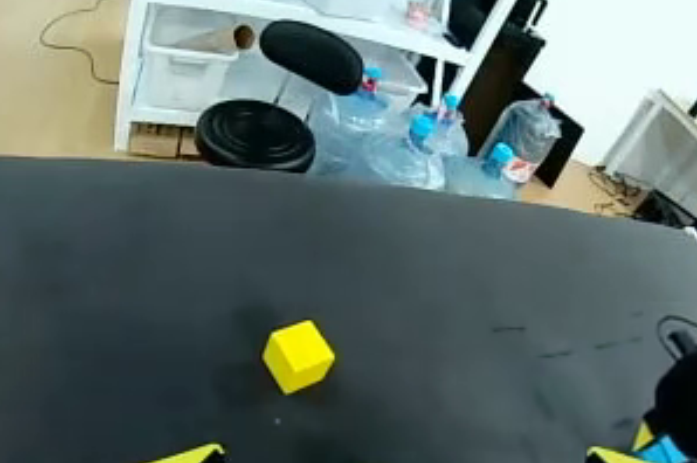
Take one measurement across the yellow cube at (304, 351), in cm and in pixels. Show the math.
Physical size ~ 4.1 cm
Edge pixels: (269, 373), (325, 339)
Apparent size = sqrt((325 - 269)**2 + (373 - 339)**2) = 66 px
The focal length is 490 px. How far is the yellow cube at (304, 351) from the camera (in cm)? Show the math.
Depth = focal length * physical size / apparent size = 490 * 4.1 / 66 = 30.4 cm
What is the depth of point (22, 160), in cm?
31.7
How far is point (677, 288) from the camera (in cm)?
65.9
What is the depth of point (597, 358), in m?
0.457
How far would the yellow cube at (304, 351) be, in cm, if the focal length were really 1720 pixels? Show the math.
Depth = focal length * physical size / apparent size = 1720 * 4.1 / 66 = 106.8 cm
